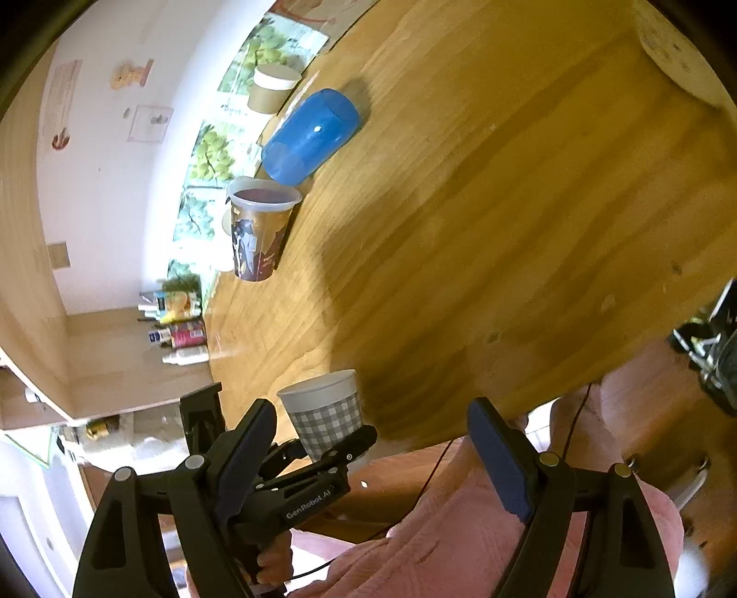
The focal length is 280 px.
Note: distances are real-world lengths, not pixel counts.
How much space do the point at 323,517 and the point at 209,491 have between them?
2061 millimetres

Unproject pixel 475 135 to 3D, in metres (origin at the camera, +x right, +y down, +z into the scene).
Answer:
(0.075, -0.138, 0.165)

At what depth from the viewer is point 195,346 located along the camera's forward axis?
25.96 inches

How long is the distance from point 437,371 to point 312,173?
0.836 ft

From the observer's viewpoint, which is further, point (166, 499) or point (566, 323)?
point (566, 323)

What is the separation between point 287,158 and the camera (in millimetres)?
241

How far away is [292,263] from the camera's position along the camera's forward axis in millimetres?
333

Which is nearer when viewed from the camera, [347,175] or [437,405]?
[437,405]

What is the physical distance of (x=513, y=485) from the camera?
0.230 feet

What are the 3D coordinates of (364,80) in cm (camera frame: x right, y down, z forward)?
(-0.9, -26.3, 22.2)

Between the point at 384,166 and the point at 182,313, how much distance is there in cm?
66.6

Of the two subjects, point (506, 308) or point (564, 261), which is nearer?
point (564, 261)

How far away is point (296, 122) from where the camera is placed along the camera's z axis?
0.703 ft

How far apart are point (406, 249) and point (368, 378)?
12.5 centimetres

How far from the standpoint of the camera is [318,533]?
1.400m

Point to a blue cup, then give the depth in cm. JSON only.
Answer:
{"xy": [311, 136], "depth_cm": 22.0}

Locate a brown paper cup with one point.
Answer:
[272,88]

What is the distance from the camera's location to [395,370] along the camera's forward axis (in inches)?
9.62

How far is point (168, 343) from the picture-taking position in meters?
0.608

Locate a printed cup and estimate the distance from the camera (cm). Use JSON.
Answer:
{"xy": [260, 230], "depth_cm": 28.3}
